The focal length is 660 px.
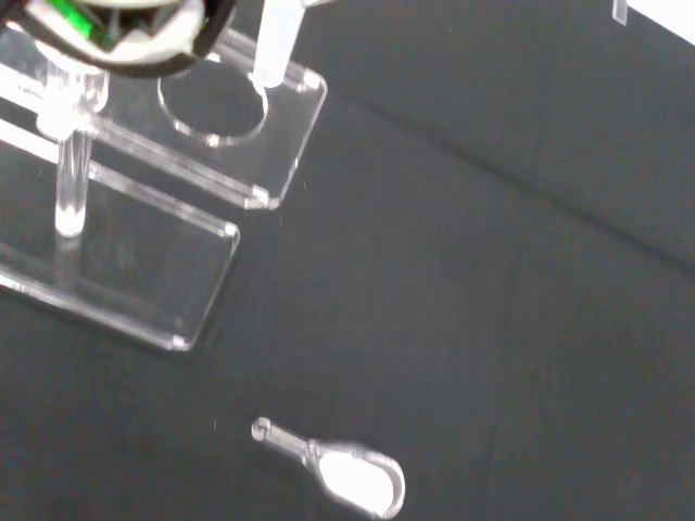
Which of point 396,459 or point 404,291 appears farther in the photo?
point 404,291

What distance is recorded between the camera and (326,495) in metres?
0.421

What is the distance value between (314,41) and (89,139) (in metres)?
0.283

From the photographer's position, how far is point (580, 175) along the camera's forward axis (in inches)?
25.32

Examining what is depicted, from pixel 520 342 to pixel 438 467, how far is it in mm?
130

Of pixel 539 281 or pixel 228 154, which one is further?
pixel 539 281

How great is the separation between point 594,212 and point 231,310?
1.210 feet

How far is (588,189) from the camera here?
639mm

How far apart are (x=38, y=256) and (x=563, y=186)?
17.79 inches

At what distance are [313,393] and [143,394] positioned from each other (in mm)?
109

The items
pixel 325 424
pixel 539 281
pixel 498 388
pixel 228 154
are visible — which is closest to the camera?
pixel 228 154

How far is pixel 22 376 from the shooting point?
38.1cm

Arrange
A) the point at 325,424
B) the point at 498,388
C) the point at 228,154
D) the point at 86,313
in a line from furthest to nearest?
1. the point at 498,388
2. the point at 325,424
3. the point at 86,313
4. the point at 228,154

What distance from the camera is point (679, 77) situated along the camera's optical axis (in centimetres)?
78.2

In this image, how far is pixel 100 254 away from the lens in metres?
0.426

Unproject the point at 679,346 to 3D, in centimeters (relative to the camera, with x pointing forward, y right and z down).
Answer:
(60.2, 29.5, 7.7)

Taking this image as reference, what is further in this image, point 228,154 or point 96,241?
point 96,241

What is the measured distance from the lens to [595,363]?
55.5 cm

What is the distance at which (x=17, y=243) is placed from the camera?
1.340 ft

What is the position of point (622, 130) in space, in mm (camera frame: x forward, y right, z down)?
(698, 284, -137)

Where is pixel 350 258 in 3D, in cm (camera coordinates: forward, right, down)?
(50.0, 0.0, -0.2)

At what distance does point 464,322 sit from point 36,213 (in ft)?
1.024

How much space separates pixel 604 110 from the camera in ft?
2.295
